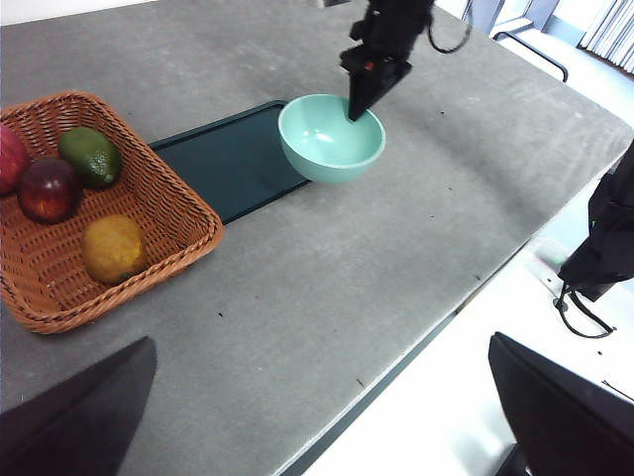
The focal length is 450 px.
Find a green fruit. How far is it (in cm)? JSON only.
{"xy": [90, 157], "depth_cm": 49.0}
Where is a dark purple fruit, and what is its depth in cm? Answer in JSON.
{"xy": [49, 190], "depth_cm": 45.0}
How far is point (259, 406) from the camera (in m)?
0.41
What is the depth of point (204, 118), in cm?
66.2
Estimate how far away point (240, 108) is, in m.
0.69
